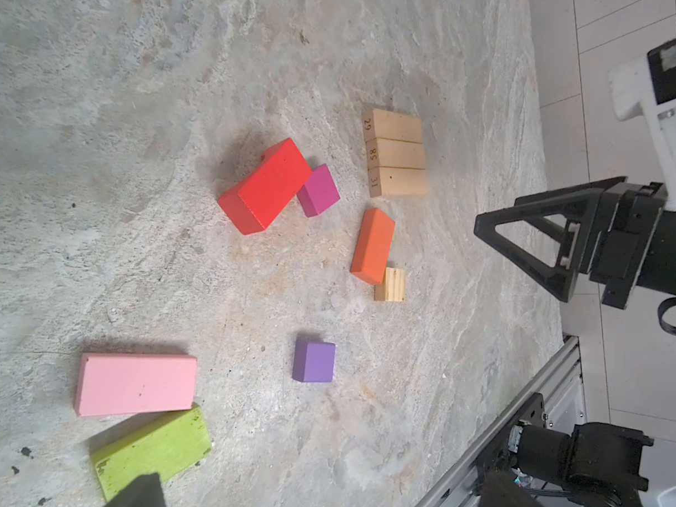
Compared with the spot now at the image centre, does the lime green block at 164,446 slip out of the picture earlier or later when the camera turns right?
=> Earlier.
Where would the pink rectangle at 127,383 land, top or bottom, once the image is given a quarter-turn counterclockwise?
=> Bottom.
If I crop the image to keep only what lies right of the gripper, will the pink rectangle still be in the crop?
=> No.
